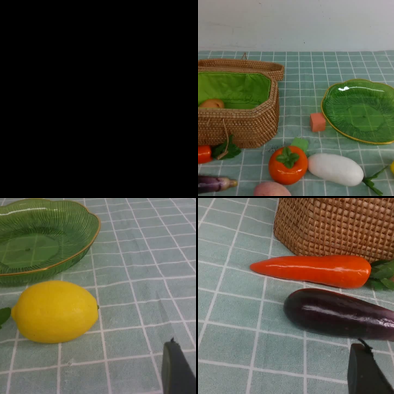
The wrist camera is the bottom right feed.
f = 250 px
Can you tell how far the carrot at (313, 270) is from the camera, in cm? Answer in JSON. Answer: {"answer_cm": 27.8}
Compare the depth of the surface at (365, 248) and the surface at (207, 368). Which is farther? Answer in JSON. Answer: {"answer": "surface at (365, 248)"}
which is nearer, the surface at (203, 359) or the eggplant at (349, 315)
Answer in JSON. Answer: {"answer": "surface at (203, 359)"}
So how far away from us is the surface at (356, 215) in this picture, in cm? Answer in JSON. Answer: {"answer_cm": 28.8}
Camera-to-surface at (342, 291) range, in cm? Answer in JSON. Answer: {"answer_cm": 30.5}
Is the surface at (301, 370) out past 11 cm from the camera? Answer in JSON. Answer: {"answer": true}
